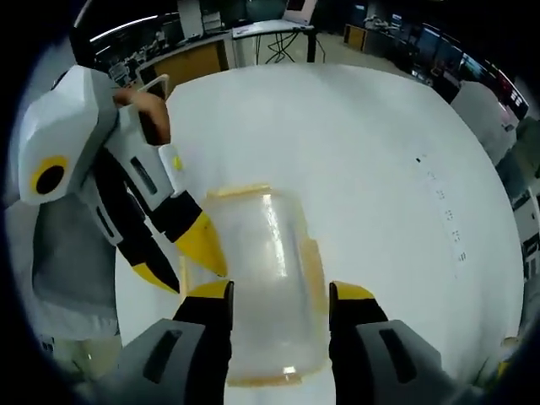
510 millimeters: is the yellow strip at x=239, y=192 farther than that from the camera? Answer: No
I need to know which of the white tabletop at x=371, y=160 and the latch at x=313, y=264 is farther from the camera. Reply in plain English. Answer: Farther: the white tabletop
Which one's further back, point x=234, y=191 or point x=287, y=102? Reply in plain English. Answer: It's point x=287, y=102.
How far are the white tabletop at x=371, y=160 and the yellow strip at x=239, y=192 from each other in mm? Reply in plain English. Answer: It's about 223 millimeters.
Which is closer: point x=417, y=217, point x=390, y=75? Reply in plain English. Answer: It's point x=417, y=217.
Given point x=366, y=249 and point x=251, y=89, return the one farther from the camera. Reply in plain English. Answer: Point x=251, y=89 sits farther back.
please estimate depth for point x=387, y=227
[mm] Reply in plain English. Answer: Around 214 millimeters.
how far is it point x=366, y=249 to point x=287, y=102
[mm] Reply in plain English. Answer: approx 332 millimeters
